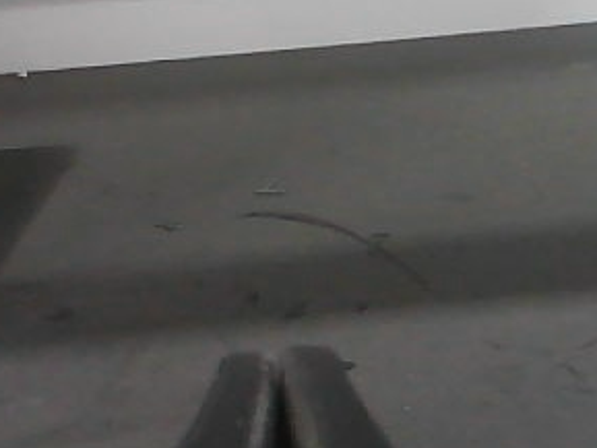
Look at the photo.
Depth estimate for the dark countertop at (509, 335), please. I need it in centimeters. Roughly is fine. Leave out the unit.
50
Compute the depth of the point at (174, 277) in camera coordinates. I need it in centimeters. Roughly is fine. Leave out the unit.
58
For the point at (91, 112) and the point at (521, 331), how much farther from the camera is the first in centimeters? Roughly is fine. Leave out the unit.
37
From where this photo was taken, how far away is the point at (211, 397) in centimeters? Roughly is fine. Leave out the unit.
11
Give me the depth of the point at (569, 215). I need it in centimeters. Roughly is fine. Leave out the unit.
63
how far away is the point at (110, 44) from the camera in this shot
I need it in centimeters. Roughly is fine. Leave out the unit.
101
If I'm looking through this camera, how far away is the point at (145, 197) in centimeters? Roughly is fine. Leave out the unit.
69
